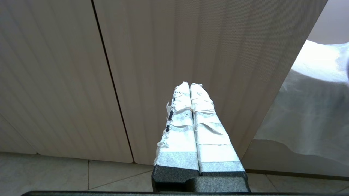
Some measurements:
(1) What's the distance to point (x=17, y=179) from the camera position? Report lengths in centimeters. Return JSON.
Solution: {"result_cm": 70}
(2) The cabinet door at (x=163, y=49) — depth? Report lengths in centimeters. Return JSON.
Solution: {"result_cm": 37}
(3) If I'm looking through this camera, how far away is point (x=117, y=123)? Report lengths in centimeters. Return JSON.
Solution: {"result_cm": 54}
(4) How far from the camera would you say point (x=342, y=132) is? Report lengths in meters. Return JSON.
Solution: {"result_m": 0.49}
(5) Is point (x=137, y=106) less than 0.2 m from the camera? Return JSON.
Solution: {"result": false}
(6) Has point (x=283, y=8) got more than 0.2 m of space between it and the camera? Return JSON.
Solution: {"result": true}
